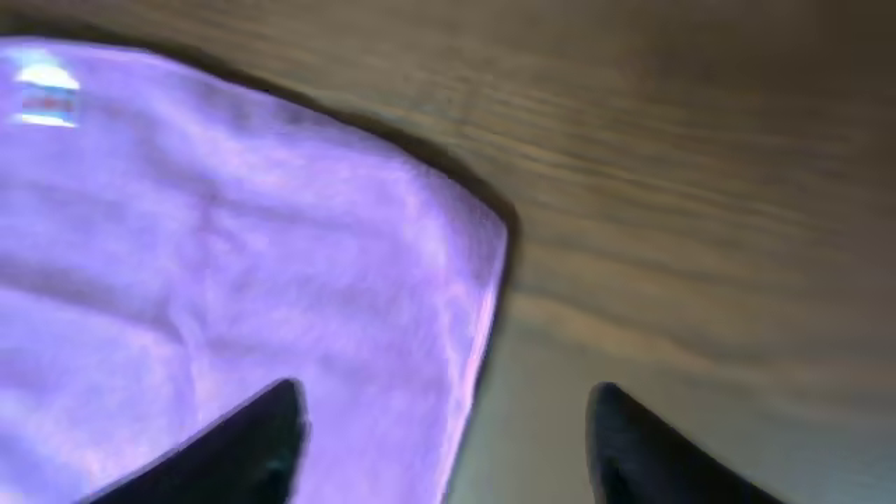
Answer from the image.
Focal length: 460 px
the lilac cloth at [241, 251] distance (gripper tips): 18.3 cm
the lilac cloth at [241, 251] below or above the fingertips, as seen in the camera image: above
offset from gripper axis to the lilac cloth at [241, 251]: 10.8 cm to the left, 2.9 cm down
